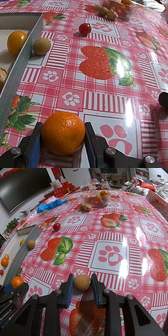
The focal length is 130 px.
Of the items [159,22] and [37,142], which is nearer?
[37,142]

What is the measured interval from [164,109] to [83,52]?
0.15 meters

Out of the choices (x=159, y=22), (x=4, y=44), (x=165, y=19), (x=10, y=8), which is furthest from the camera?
(x=165, y=19)

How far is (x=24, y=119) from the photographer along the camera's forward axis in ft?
0.41

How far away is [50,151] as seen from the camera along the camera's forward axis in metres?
0.10

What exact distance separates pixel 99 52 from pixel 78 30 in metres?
0.07

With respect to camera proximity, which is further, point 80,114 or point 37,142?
point 80,114

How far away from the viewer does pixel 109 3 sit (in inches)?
12.66

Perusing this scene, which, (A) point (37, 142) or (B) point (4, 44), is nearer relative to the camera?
(A) point (37, 142)

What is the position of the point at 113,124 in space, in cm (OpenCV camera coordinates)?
(3.4, 4.5, 14.1)

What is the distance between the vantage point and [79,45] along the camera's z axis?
21.9cm

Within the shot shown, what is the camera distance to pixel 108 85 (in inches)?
6.88

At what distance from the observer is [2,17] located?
200 millimetres

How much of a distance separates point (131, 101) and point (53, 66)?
11.3 centimetres

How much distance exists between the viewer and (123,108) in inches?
6.17

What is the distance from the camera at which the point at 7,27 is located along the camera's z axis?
215 mm

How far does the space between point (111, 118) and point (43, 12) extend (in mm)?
293

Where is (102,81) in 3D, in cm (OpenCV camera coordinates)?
(2.5, -0.3, 17.7)

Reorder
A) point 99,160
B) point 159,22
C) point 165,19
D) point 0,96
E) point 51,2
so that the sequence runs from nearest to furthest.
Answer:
point 99,160 < point 0,96 < point 51,2 < point 159,22 < point 165,19

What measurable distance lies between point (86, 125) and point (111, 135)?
0.04 m

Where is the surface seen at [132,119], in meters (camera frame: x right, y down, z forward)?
(0.060, 0.042, 0.150)

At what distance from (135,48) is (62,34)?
0.485 feet

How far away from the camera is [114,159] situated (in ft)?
0.23
